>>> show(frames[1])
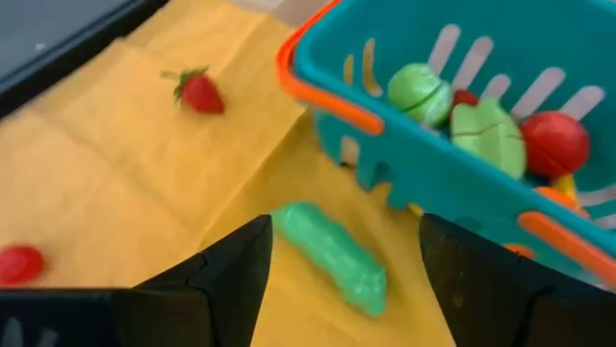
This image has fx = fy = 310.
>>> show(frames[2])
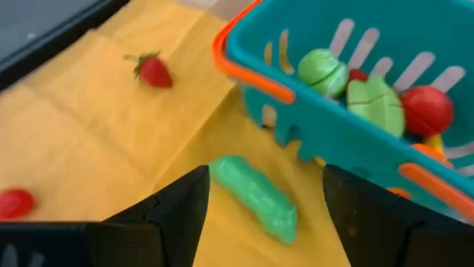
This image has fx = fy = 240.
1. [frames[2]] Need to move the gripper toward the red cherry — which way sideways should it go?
Left
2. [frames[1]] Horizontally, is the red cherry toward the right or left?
Left
